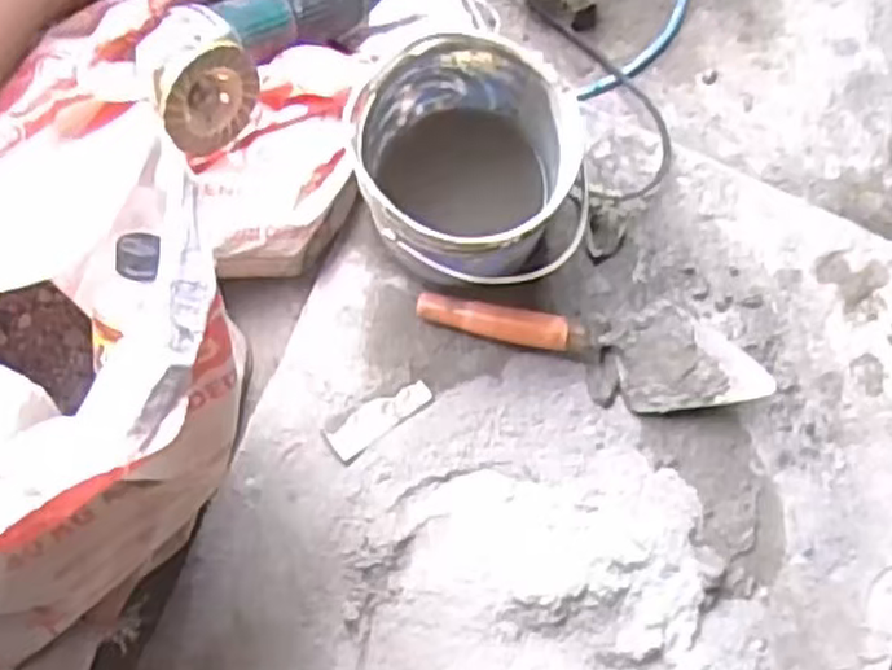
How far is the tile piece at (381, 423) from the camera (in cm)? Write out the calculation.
Edges: (331, 450), (423, 382)
Actual size ≈ 10.7 cm
Size in the image = √((423 - 331)² + (450 - 382)²) = 114 px
Focal length ≈ 950 px
Depth = focal length · actual size / size in the image = 950 · 10.7 / 114 = 89.2 cm
